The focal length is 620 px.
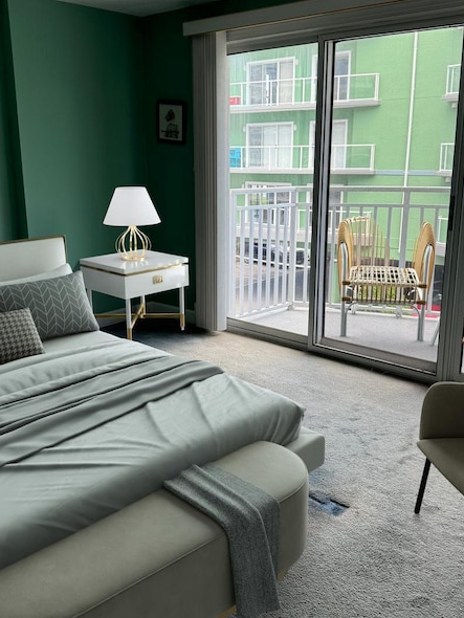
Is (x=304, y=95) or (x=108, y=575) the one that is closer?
(x=108, y=575)

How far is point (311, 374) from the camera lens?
4140 millimetres

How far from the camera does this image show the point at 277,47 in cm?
434

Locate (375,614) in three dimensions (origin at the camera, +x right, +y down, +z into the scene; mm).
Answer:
(473, 1006, 2085)

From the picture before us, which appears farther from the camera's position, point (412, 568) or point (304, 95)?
point (304, 95)

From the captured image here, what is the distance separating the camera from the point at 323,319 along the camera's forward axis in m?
4.52

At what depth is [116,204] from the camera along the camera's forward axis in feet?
14.4

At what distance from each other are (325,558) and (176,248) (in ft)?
10.8

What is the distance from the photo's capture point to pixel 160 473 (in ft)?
6.80

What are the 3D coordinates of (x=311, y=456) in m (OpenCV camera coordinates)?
(0.34, 0.63, 2.71)

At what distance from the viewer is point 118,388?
102 inches

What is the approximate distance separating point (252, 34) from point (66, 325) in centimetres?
246

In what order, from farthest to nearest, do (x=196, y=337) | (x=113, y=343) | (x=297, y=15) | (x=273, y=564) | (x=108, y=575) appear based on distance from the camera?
(x=196, y=337) > (x=297, y=15) > (x=113, y=343) > (x=273, y=564) > (x=108, y=575)

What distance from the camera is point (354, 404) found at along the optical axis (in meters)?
3.68

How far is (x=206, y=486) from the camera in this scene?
205 cm

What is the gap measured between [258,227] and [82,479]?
3.85m

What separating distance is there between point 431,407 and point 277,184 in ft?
12.8

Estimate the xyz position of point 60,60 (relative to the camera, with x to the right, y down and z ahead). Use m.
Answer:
(-1.25, -1.82, 4.48)

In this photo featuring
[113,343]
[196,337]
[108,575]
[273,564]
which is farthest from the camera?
[196,337]

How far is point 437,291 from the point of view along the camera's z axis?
5.44 metres

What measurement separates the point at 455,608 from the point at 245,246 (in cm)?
385

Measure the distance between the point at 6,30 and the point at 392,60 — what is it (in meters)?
3.10

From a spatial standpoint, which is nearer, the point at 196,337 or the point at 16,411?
the point at 16,411
